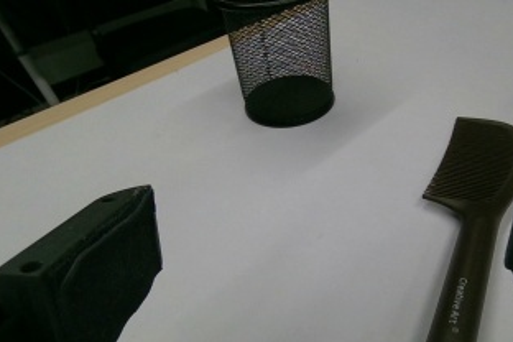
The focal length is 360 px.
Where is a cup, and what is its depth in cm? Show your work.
Pixel: (281, 58)
Endpoints: (235, 65), (330, 58)
Size in the image = √((330 - 235)² + (65 - 58)²) = 95 px
Real size ≈ 7.7 cm
Distance from the camera = focal length · real size / size in the image = 360 · 7.7 / 95 = 29.2 cm
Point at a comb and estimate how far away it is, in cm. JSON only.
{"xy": [471, 245], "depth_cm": 18.1}
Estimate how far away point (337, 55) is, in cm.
40.4
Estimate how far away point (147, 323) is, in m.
0.184
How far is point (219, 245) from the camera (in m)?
0.217
